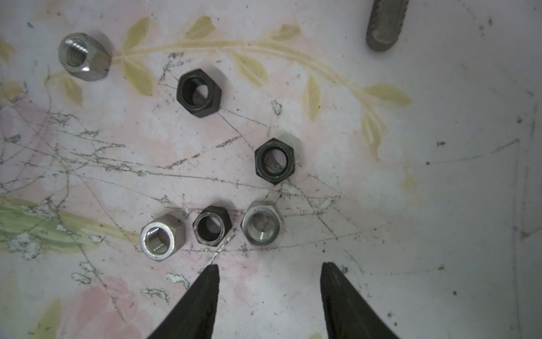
hand-cam up/down offset from the gripper axis to the silver nut located at column 83, row 57 (cm): 9.3 up
the small black nut located at column 211, row 225 L/R of the jaws: left
required lateral move for the silver nut located at column 83, row 57: left
fingertip approach offset of the silver nut located at column 83, row 57 (cm): 7.9
